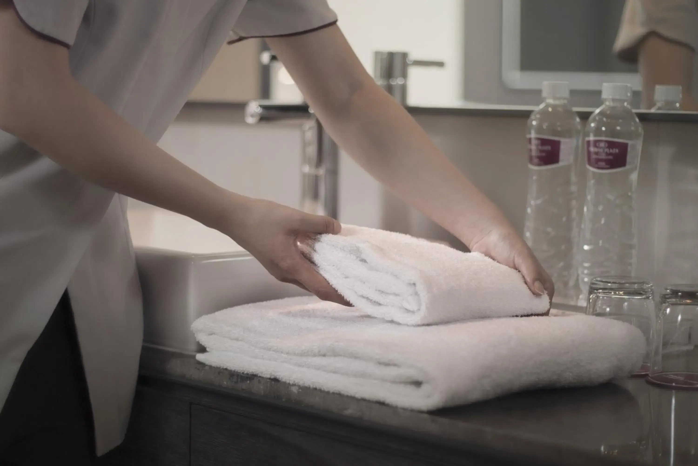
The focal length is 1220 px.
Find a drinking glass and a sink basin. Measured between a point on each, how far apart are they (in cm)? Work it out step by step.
Drinking glass: pixel (625, 306), depth: about 113.3 cm
Sink basin: pixel (192, 275), depth: about 117.9 cm
Gap in the image plane: about 40.8 cm
Depth gap = 117.9 - 113.3 = 4.6 cm
Total distance = sqrt(gap in the image plane^2 + depth gap^2) = sqrt(40.8^2 + 4.6^2) = 41.1 cm
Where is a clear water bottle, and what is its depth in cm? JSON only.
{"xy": [555, 189], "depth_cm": 135.9}
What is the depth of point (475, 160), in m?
1.465
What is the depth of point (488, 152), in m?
1.454
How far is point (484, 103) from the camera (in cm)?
142.1
